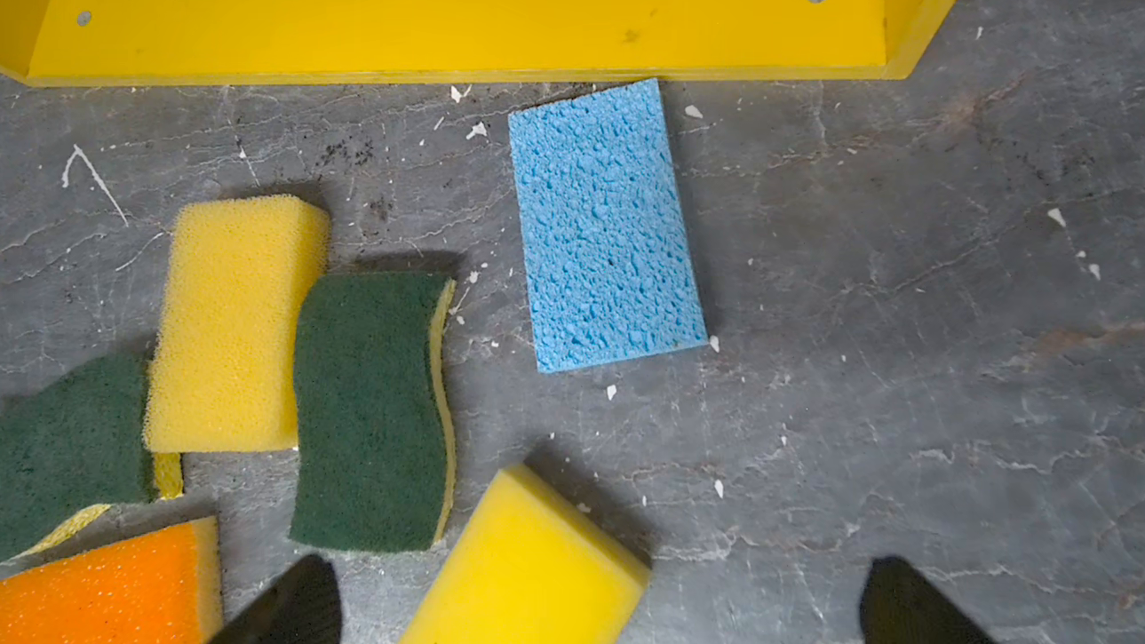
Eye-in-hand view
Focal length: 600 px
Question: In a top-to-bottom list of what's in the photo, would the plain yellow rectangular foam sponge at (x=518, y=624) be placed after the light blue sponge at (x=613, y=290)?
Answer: Yes.

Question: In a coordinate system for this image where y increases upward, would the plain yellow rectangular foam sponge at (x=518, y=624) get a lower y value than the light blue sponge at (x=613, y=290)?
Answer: Yes.

